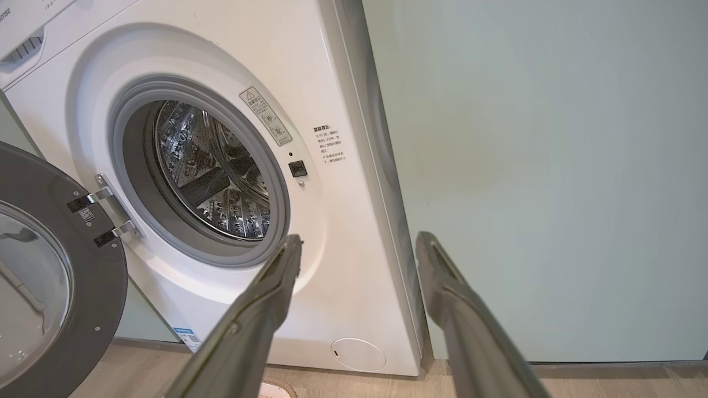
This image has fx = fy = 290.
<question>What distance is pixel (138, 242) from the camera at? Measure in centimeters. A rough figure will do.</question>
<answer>about 58 cm</answer>
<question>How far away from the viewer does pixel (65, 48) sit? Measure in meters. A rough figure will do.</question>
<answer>about 0.38 m</answer>
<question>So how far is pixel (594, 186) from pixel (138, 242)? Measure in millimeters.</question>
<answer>about 773 mm</answer>
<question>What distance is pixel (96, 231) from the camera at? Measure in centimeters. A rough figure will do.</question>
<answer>about 50 cm</answer>
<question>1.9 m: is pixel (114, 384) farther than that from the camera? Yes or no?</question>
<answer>no</answer>
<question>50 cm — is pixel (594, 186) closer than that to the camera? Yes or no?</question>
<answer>yes</answer>
